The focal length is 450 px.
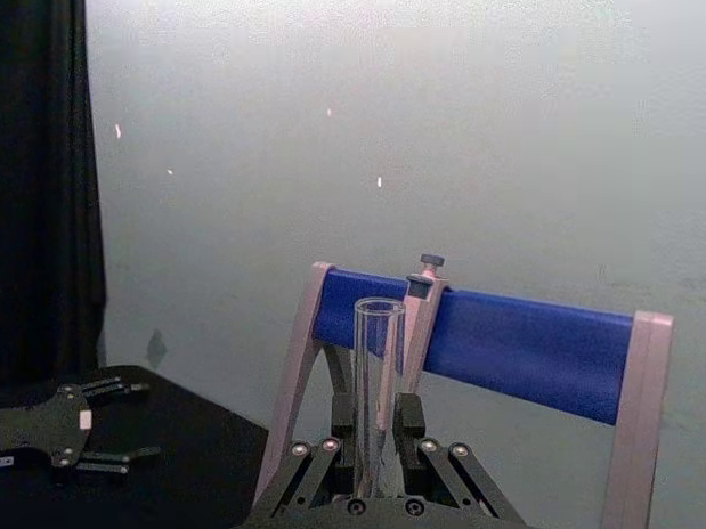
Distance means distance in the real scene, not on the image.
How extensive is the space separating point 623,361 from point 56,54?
3.590ft

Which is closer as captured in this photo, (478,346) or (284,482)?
(284,482)

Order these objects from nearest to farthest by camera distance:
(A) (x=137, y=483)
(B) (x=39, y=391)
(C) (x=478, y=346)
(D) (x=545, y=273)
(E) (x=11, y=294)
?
(C) (x=478, y=346), (D) (x=545, y=273), (A) (x=137, y=483), (B) (x=39, y=391), (E) (x=11, y=294)

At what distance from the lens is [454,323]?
0.350m

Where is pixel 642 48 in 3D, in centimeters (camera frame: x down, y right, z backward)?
(-17.6, 23.5, -36.0)

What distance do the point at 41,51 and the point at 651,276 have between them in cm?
109.9

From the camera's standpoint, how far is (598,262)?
0.389 m

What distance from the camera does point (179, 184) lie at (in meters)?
0.769

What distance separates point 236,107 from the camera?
0.668 m

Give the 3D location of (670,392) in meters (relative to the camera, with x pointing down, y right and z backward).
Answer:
(0.105, 0.259, -0.362)

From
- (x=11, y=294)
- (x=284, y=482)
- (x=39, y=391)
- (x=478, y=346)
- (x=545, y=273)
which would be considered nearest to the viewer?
(x=284, y=482)

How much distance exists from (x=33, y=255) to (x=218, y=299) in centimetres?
47.5

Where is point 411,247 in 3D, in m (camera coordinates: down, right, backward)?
(-0.019, 0.065, -0.504)

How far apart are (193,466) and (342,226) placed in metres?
0.352

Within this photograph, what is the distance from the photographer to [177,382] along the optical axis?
81.5 centimetres

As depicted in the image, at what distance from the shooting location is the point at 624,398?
26.7 centimetres

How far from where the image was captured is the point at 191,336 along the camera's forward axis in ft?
2.557

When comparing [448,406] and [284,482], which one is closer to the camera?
[284,482]

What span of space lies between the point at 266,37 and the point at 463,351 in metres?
0.516

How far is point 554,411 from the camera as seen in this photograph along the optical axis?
0.420m

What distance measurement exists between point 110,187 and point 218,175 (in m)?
0.358

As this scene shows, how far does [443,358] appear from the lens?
34.9cm
